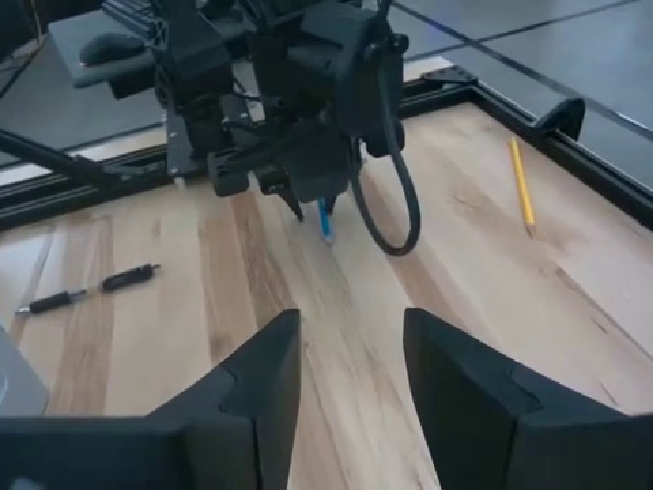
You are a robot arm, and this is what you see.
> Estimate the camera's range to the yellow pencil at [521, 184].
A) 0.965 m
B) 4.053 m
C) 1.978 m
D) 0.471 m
D)
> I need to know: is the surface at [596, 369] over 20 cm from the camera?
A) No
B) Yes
B)
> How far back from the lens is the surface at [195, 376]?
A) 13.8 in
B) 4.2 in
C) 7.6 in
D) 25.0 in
A)
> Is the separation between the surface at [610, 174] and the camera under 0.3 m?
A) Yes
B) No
B)
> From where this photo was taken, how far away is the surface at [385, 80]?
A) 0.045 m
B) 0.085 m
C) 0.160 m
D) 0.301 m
D)
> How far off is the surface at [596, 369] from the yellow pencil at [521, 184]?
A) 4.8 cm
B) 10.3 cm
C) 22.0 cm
C)
